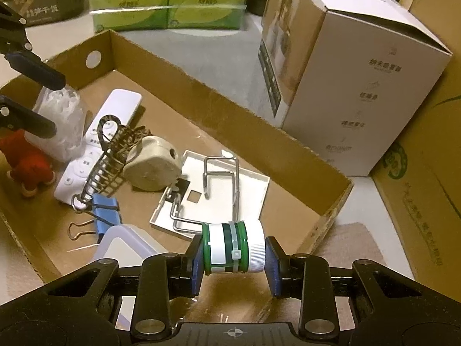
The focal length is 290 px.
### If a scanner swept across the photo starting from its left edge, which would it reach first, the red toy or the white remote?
the red toy

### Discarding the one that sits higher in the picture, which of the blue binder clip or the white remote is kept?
the blue binder clip

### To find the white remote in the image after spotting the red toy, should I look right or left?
right

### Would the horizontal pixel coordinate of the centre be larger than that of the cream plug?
yes

